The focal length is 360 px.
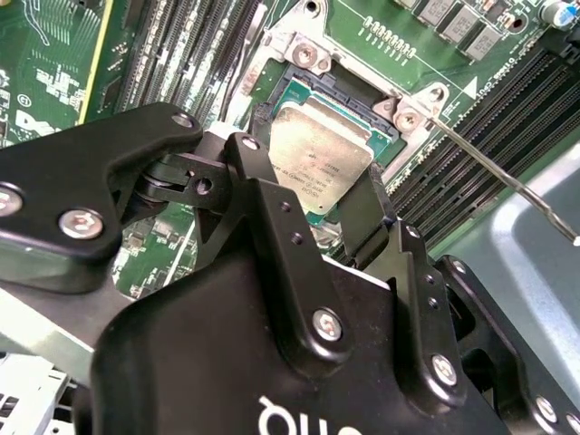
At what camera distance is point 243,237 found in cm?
9.4

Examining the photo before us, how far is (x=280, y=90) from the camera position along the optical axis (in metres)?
0.134

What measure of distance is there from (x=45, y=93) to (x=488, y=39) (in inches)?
6.45

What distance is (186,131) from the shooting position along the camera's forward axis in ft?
0.336

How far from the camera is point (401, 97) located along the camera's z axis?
13.1cm

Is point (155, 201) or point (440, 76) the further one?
point (440, 76)

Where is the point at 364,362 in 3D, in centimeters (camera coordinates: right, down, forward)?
(1.6, 3.0, 7.3)

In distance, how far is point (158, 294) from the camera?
64mm

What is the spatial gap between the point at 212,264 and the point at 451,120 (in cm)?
11.4

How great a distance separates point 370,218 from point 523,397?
7.2 centimetres

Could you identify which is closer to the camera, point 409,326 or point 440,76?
point 409,326

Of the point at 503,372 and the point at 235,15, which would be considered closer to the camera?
the point at 503,372

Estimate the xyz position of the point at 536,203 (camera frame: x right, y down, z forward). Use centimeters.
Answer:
(6.4, -0.3, 9.1)

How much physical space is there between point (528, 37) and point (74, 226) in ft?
0.482

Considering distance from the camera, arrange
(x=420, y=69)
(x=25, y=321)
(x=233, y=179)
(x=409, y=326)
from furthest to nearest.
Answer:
1. (x=420, y=69)
2. (x=233, y=179)
3. (x=409, y=326)
4. (x=25, y=321)

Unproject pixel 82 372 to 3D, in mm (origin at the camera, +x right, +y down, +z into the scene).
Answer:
(-35, 26, 60)

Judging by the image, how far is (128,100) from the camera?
13.6 cm

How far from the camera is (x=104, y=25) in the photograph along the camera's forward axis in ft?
0.314

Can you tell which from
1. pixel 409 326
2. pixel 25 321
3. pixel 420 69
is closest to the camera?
pixel 25 321

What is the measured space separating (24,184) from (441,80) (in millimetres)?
131

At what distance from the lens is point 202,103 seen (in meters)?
0.139

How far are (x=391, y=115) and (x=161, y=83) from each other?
0.288 ft

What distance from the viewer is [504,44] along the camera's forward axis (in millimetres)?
123
